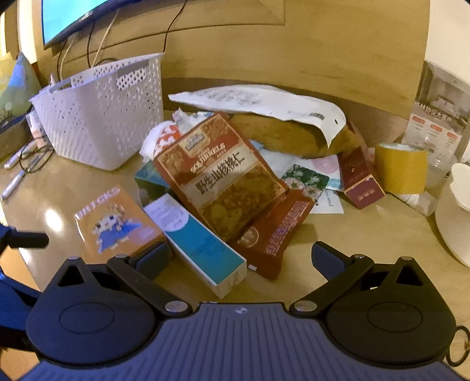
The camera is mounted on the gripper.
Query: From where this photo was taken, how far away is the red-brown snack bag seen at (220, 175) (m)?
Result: roughly 0.234 meters
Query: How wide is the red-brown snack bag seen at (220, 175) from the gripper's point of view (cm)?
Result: roughly 12.3 centimeters
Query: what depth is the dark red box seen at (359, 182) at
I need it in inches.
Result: roughly 9.2 inches
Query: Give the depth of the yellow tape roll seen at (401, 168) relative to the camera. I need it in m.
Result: roughly 0.232 meters
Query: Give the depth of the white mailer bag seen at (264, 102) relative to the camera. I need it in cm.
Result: roughly 27.3 centimeters
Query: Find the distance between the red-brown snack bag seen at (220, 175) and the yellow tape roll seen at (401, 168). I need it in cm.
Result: roughly 23.1 centimeters
